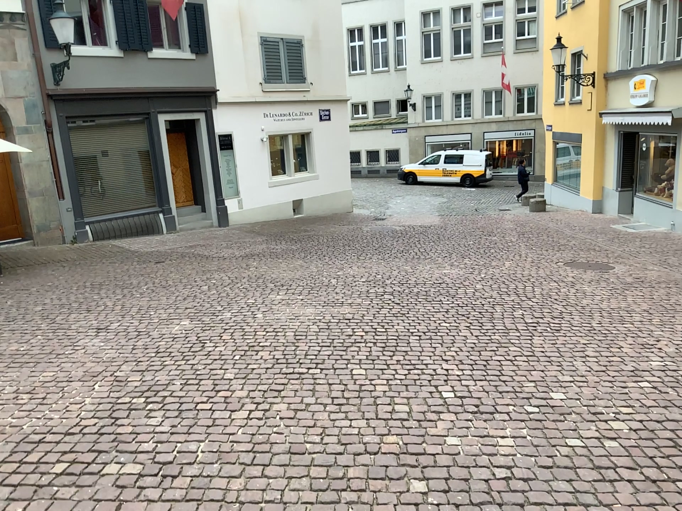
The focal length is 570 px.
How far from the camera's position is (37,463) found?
2.90m

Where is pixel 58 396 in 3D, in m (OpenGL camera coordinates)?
(-1.85, -0.94, -3.79)

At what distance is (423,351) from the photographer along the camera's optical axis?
4.88 meters

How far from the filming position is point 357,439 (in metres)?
3.20

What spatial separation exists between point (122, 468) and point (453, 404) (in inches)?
79.3

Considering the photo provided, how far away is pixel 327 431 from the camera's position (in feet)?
10.8

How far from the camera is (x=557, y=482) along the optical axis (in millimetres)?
2768

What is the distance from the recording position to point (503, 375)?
4.25 meters

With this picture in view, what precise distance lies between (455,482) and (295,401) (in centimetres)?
129

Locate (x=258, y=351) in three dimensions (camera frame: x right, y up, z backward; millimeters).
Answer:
(-654, -814, -4832)

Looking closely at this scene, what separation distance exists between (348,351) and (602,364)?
6.63 feet

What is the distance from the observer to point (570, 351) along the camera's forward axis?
15.9 feet

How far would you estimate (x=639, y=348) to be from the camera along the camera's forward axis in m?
4.85

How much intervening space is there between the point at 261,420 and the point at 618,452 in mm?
2009

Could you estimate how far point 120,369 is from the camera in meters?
4.35

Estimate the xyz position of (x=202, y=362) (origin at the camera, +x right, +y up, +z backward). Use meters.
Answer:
(-1.06, -0.85, -4.54)
